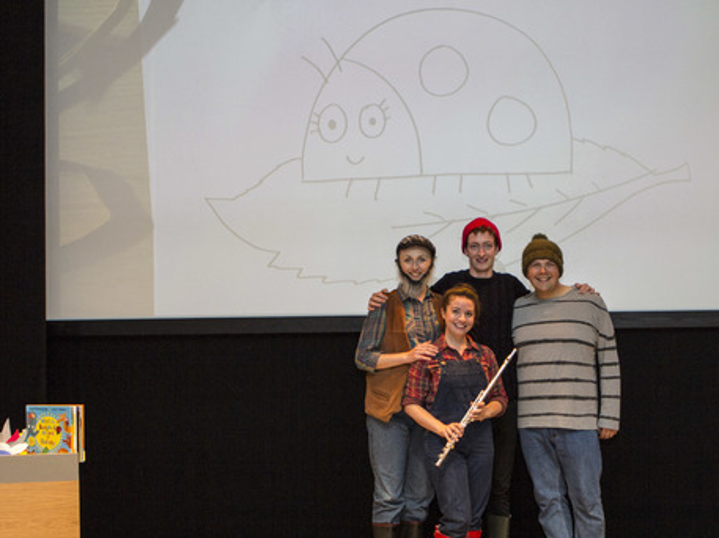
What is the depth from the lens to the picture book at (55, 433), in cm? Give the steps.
Edges: (26, 432), (84, 432)
True size across the line of sight ≈ 19.0 cm
Size in the image = 84 - 26 = 58 px
Focal length ≈ 920 px
Distance = focal length · true size / size in the image = 920 · 19.0 / 58 = 301.4 cm
